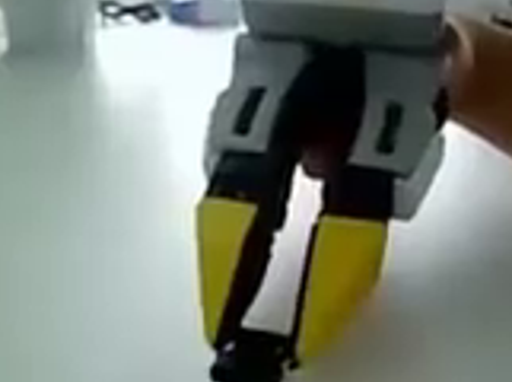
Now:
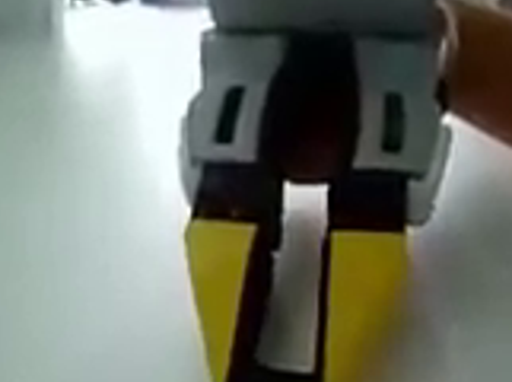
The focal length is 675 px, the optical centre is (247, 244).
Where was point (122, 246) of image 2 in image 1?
[151, 264]
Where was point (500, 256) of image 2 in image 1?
out of view
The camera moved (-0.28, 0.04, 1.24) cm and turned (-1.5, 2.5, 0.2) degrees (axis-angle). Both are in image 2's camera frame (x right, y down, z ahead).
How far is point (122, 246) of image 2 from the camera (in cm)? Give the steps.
In image 1: (151, 264)
Lens distortion: small
With the camera's turn undone = (151, 264) rotated by (1.5, -2.5, -0.2) degrees = (121, 247)
Disparity in x = 121 − 122 = -1 px, too small to triangulate
Depth by eye ≈ 26.6 cm
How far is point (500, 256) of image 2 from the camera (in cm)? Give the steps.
In image 1: out of view, so can't triangulate
Depth by eye ≈ 27.5 cm
